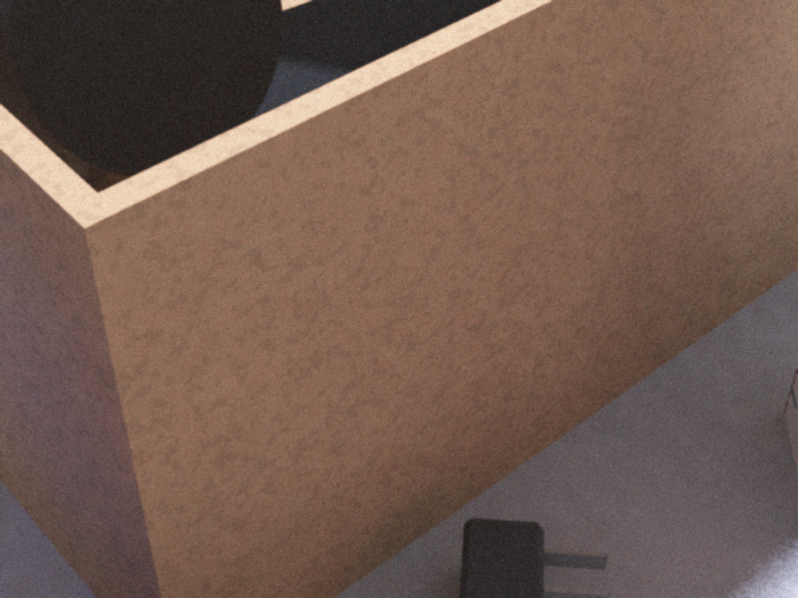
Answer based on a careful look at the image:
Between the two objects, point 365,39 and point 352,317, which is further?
point 365,39

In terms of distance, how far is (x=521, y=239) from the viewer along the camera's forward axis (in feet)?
1.148

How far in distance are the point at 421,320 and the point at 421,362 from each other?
16 mm

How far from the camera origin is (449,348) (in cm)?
35.5

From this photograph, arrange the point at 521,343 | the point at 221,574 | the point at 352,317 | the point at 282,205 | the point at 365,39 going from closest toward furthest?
the point at 282,205, the point at 352,317, the point at 221,574, the point at 521,343, the point at 365,39

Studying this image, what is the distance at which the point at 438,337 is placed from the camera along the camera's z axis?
0.349m

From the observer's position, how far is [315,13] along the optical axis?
1.545 ft

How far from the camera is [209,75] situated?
0.351m

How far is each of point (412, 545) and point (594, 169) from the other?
126 mm

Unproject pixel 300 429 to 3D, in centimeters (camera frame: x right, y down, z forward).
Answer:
(-2.4, 3.2, 32.9)

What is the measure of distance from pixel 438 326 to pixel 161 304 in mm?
95

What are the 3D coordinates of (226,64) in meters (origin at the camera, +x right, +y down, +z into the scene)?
(-0.045, -0.062, 0.353)

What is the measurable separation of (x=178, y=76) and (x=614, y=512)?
18.5cm

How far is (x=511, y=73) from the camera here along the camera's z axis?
0.307 metres

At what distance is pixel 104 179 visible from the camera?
0.499 meters

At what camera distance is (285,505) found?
34.3cm

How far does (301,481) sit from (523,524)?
0.225 feet

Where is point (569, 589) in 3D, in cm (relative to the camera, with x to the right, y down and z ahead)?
(4.6, 7.9, 36.4)

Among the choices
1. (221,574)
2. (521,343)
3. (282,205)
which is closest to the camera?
(282,205)

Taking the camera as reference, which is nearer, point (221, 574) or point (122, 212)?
point (122, 212)

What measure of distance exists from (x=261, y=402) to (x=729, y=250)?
195 mm

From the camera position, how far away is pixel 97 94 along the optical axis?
13.12 inches

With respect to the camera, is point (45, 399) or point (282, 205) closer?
point (282, 205)
